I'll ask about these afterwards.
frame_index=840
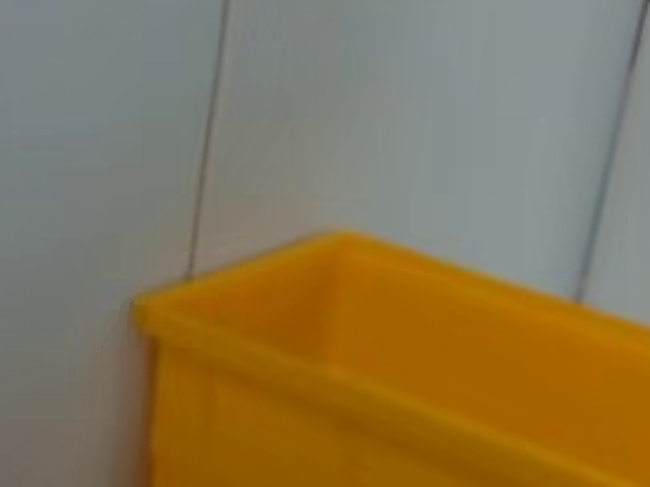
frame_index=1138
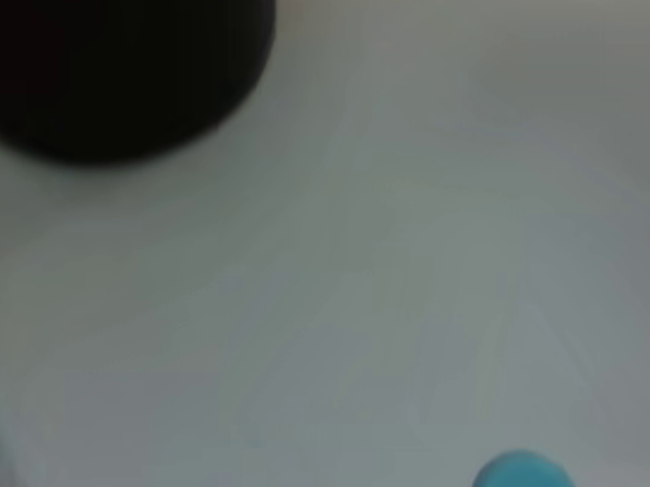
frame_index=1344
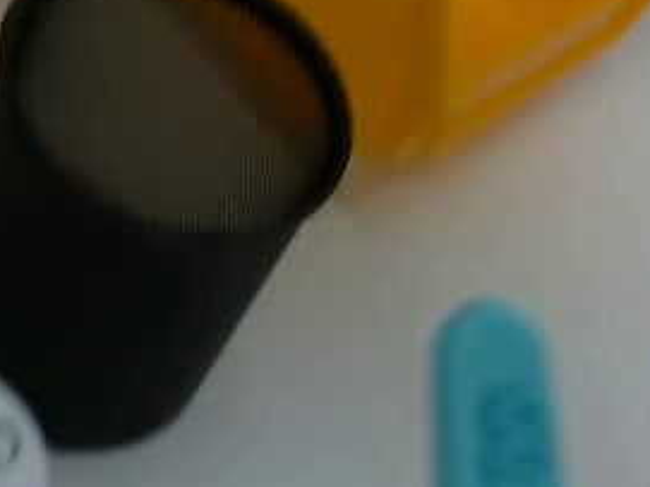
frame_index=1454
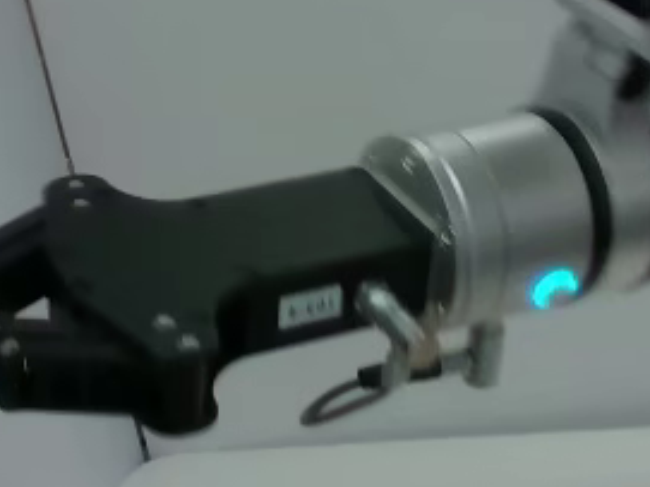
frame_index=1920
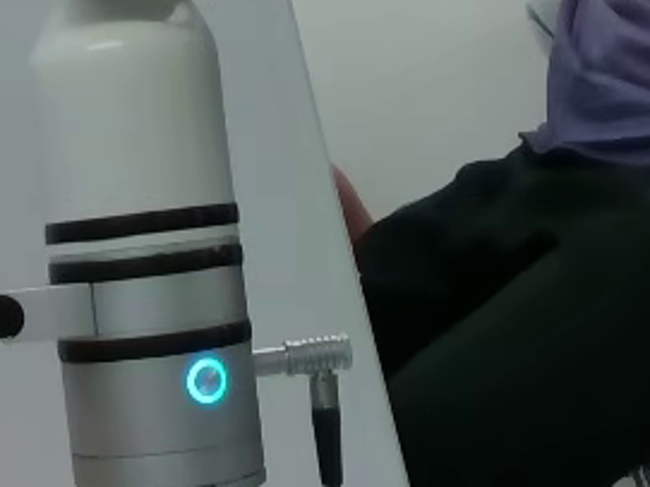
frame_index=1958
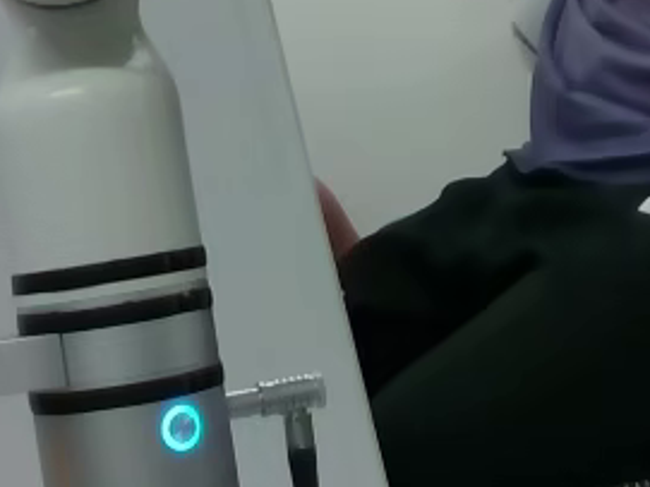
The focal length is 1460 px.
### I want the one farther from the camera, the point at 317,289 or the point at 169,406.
point at 317,289

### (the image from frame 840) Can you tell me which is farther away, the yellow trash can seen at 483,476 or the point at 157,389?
point at 157,389

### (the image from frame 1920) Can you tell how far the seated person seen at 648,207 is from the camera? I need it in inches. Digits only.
42.9

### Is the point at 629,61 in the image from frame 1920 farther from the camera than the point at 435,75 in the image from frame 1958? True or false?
false

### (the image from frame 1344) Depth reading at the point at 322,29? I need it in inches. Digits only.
17.3

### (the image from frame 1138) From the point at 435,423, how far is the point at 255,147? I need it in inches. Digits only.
2.9

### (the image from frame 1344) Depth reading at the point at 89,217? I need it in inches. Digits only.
12.0

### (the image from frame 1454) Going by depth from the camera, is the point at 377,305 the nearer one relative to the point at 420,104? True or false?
true

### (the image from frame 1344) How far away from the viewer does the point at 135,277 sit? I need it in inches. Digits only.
12.5

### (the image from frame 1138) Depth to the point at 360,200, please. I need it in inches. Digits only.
12.5

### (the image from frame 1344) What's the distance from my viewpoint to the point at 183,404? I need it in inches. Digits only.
15.3

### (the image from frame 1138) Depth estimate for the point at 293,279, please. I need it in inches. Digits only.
12.1

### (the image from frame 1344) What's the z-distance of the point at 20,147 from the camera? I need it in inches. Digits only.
12.1

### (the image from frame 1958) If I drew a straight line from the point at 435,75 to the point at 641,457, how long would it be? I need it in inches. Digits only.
46.4

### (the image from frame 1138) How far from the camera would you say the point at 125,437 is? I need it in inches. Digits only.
11.4

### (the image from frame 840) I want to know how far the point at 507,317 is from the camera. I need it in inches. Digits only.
23.0

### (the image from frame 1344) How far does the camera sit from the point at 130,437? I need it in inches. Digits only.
15.0

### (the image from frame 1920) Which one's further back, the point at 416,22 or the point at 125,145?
point at 416,22

